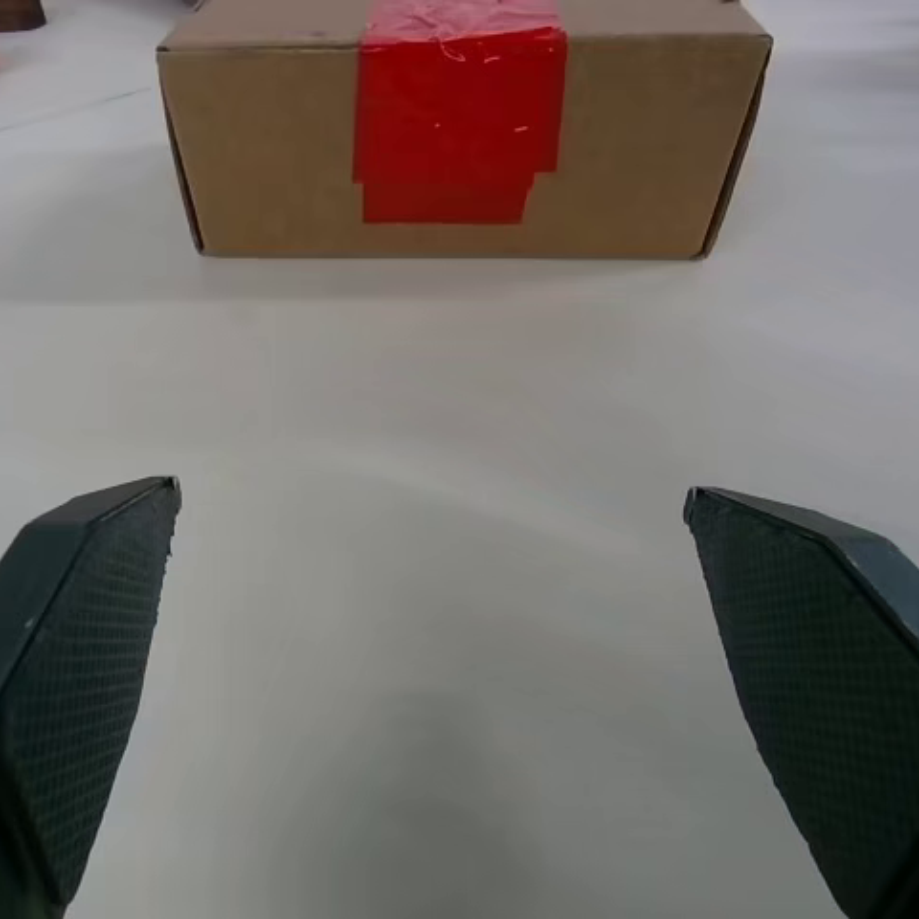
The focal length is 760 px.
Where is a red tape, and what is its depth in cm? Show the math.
Position in the image: (460, 104)
Edge pixels: (357, 112), (560, 112)
Size in the image = 560 - 357 = 203 px
Physical size ≈ 5.4 cm
Depth = focal length * physical size / size in the image = 760 * 5.4 / 203 = 20.2 cm
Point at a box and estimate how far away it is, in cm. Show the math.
Position in the image: (575, 129)
Edge pixels: (169, 129), (751, 129)
Size in the image = 751 - 169 = 582 px
Physical size ≈ 15.8 cm
Depth = focal length * physical size / size in the image = 760 * 15.8 / 582 = 20.6 cm
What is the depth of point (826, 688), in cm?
7.1
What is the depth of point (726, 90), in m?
0.192
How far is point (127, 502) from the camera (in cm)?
8.4
